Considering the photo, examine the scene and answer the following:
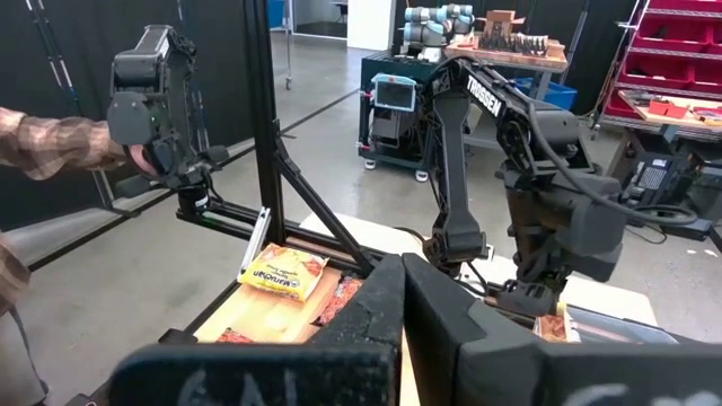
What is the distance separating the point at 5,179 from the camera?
1.823 metres

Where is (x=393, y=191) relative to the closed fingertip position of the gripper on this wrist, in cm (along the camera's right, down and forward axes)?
(21.7, -12.4, 258.4)

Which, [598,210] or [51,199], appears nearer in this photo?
[598,210]

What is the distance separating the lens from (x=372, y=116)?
2.846 meters

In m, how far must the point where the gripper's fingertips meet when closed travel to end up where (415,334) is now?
0.028

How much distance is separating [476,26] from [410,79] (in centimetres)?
137.0

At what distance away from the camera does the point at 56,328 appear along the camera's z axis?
1.546m

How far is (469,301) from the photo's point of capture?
72 mm

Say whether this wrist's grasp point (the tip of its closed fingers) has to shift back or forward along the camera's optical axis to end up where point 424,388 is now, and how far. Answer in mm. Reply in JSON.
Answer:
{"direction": "back", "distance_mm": 31}

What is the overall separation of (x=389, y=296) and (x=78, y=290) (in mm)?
2192

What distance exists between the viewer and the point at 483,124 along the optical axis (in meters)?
3.007

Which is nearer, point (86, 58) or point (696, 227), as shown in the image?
point (86, 58)

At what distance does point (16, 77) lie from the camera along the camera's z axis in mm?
1748

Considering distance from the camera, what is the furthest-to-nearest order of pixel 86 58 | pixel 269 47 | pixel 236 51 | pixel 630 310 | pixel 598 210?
pixel 236 51, pixel 86 58, pixel 630 310, pixel 269 47, pixel 598 210

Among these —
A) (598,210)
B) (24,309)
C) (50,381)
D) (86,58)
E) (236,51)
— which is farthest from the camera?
(236,51)

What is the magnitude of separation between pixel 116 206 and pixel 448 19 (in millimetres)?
2614

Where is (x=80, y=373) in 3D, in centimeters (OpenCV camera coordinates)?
(-108.2, 64.7, 138.0)

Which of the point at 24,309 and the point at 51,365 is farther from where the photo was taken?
the point at 24,309

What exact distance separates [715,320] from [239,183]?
9.495 ft

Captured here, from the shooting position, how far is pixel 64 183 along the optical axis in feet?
6.748

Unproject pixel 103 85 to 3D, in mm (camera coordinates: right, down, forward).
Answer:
(-1492, -693, 2069)

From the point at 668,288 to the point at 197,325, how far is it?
2.386 meters

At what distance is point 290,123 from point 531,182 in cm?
361.2

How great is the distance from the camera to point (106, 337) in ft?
4.988

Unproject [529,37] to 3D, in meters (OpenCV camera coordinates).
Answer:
(1.180, -1.183, 2.542)

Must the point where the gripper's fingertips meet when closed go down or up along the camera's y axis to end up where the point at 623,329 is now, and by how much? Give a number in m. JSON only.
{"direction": "down", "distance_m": 0.196}

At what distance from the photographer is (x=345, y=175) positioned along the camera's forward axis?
2869mm
